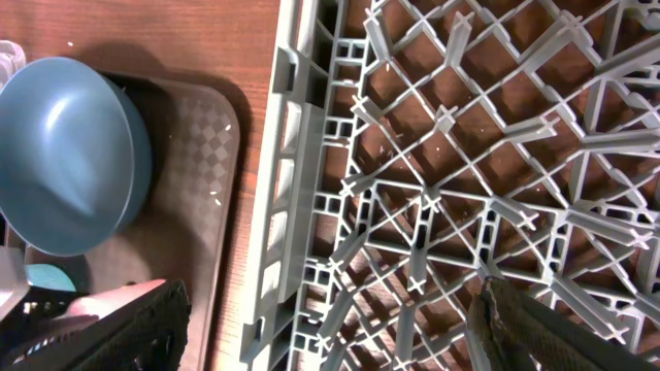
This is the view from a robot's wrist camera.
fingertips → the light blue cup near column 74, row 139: 42 cm
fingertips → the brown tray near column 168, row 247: 32 cm
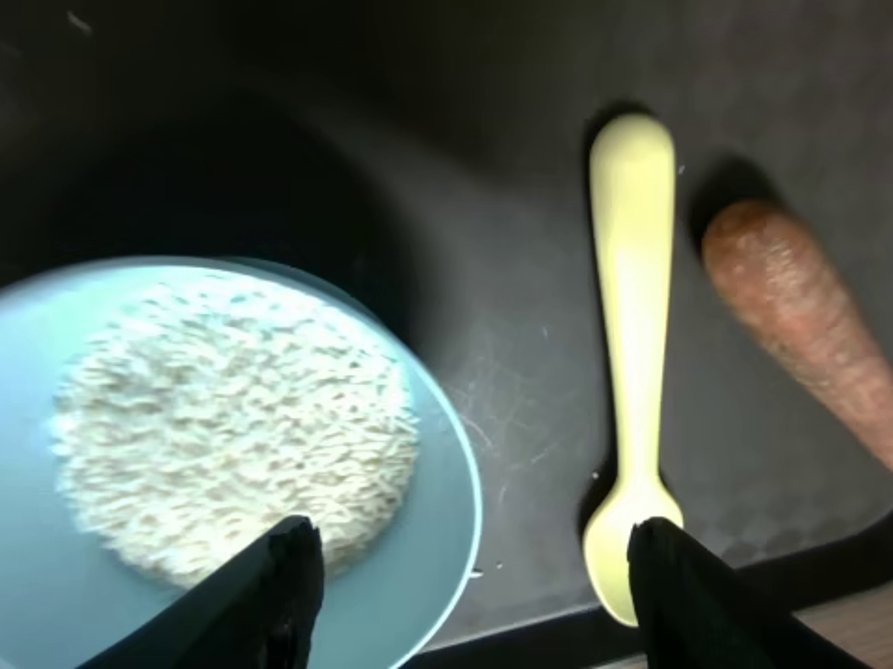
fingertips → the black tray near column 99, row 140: 12 cm
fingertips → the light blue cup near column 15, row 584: 12 cm
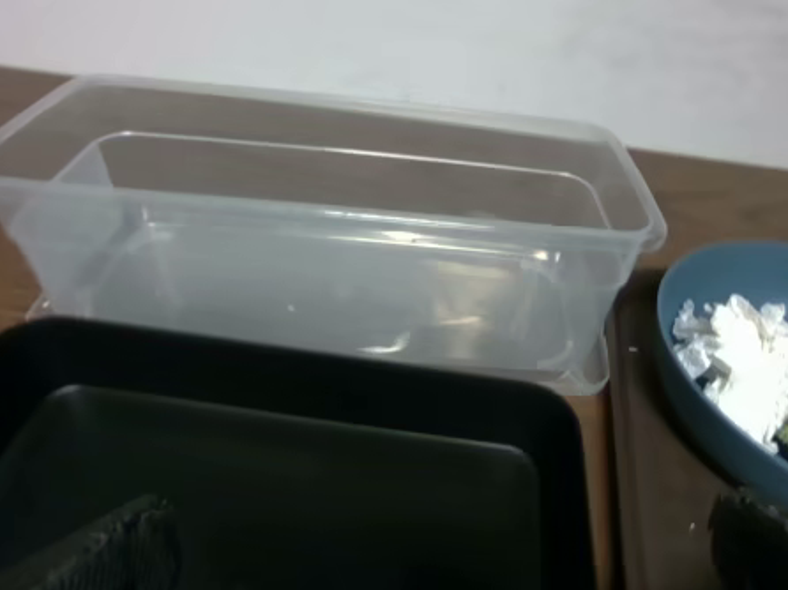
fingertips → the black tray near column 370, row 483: 18 cm
